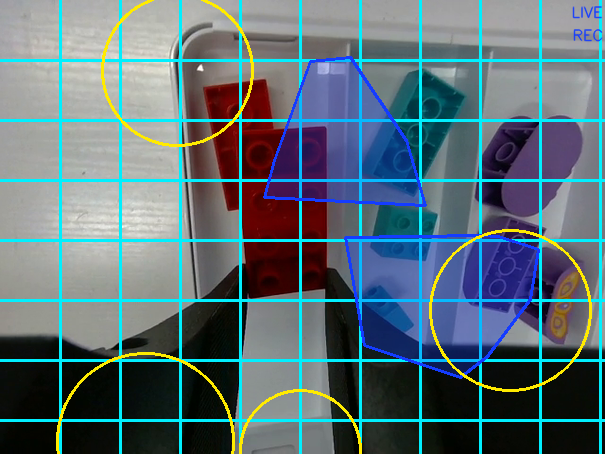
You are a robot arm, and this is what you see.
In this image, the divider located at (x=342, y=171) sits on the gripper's right.
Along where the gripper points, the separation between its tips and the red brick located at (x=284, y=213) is 0.3 inches.
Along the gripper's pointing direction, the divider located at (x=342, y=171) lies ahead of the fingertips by 3.0 inches.
